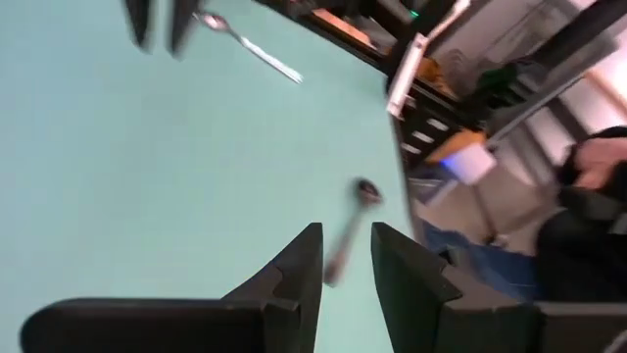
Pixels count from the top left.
In a Cartesian frame with y pointing up over the image, would subtracting the y of the dark spoon @ [347, 233] from the y of the silver spoon @ [249, 44] give a negative or positive number? -> positive
Reading the scene left to right like a line of text, which comes first, the silver spoon @ [249, 44] or the dark spoon @ [347, 233]? -> the silver spoon
Which way, left or right in the image, would the dark spoon @ [347, 233] be shoved if the silver spoon @ [249, 44] were pushed straight into it? -> right
